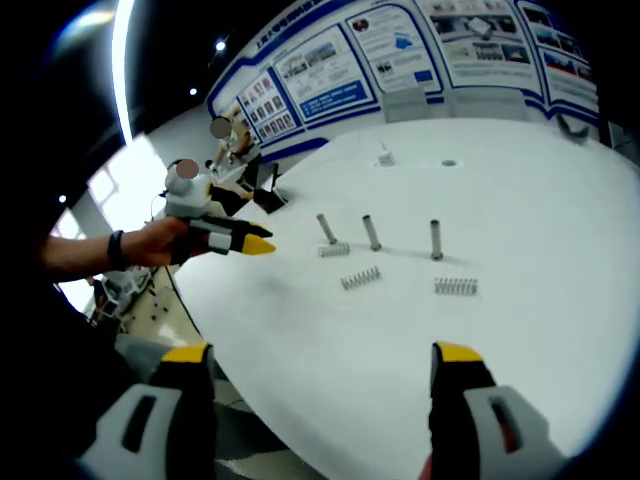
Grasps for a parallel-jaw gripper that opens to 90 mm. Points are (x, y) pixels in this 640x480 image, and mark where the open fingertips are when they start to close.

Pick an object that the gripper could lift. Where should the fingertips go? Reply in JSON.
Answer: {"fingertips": [[454, 300], [456, 275]]}

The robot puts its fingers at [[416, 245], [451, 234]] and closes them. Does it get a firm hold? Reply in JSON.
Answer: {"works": true}

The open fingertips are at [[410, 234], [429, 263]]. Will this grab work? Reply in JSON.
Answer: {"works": false, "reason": "misses"}

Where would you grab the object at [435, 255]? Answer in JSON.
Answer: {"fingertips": [[429, 234], [442, 250]]}

